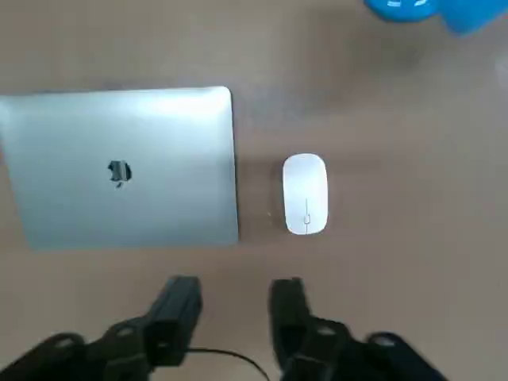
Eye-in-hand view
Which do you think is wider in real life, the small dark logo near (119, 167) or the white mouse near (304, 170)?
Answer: white mouse
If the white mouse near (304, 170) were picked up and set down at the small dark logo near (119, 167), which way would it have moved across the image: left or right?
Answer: left
